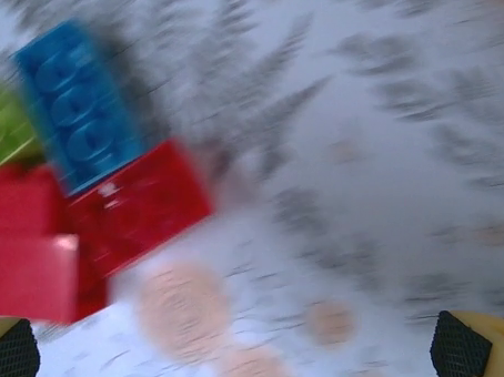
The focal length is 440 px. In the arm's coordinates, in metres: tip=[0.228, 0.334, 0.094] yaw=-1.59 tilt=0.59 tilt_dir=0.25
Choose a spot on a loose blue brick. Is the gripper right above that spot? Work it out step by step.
Loose blue brick: at (78, 104)
Spot straight below the gripper: (268, 285)
Gap right in the picture ≈ -0.069 m
Gap up in the picture ≈ 0.072 m
Picture right, in the arm's axes = (cos(yaw), sin(yaw)) = (cos(-1.59), sin(-1.59)) = (-0.019, -1.000)
Picture up, in the arm's axes = (-sin(yaw), cos(yaw)) = (1.000, -0.019)
Move = gap right * picture right + gap up * picture up = -0.069 * (-0.019, -1.000) + 0.072 * (1.000, -0.019) = (0.073, 0.068) m
New position = tip + move = (0.228, 0.334) + (0.073, 0.068) = (0.301, 0.402) m
Length of the move = sqrt(0.073^2 + 0.068^2) = 0.100 m
Lined up (within 0.02 m)? 0.100 >= 0.02, so no
